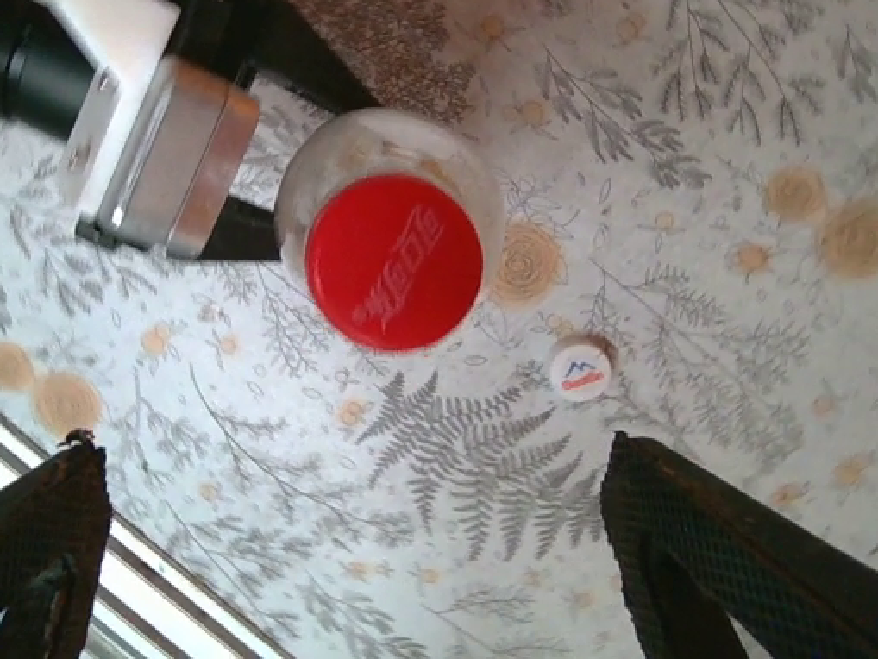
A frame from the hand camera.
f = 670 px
With the camera as the reference point, is the round plastic screw cap seen at x=392, y=263 closer or farther than the small round cap seen at x=578, y=375? Closer
right or left: where does the small round cap seen at x=578, y=375 have to go to get to the round plastic screw cap seen at x=392, y=263? Left
Tell me whether the small round cap seen at x=578, y=375 needs to go down or up in the image to reach the round plastic screw cap seen at x=392, y=263. Up
